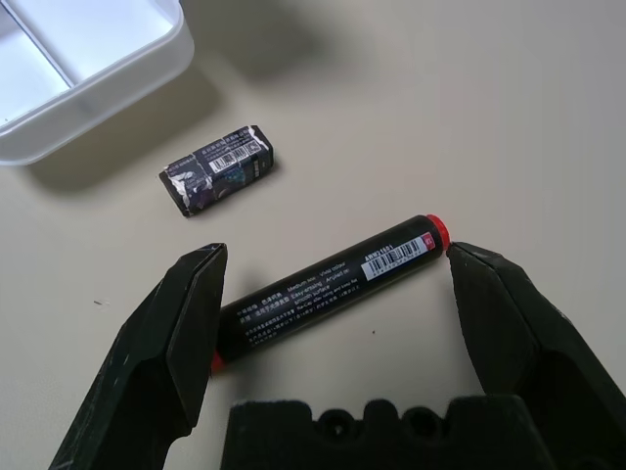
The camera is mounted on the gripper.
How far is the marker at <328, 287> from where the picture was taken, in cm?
13.3 cm.
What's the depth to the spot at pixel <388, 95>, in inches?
6.8 in.
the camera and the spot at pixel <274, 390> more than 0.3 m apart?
No.
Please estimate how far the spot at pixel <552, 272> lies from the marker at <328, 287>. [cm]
8.9 cm.
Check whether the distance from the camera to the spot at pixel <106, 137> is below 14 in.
Yes.
